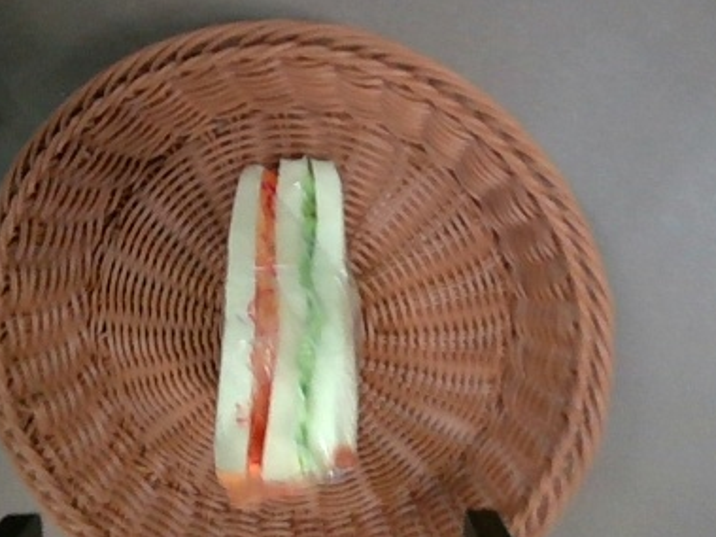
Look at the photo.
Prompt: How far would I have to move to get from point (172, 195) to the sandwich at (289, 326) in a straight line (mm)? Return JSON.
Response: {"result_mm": 110}

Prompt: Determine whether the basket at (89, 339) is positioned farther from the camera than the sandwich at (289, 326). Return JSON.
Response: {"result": true}

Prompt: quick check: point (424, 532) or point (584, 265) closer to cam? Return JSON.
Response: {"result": "point (584, 265)"}

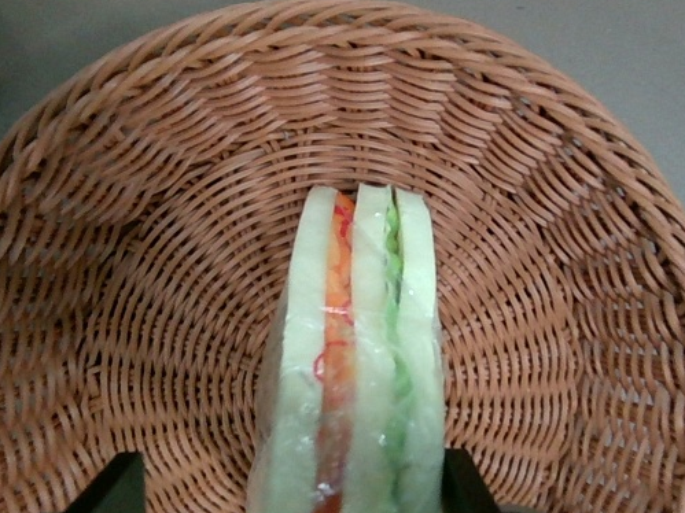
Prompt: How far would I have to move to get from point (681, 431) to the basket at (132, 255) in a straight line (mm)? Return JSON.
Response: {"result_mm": 229}

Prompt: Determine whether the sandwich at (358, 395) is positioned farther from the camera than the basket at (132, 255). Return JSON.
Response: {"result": false}

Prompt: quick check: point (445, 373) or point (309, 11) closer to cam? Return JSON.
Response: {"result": "point (309, 11)"}

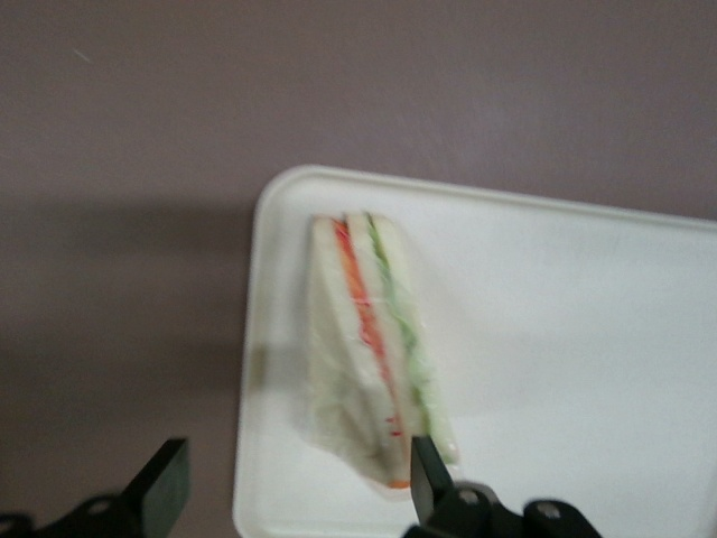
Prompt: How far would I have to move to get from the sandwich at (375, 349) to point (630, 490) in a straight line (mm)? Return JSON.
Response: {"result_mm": 263}

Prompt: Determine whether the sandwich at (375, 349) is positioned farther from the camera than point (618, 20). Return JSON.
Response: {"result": false}

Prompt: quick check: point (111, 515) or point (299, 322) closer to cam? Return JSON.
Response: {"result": "point (111, 515)"}

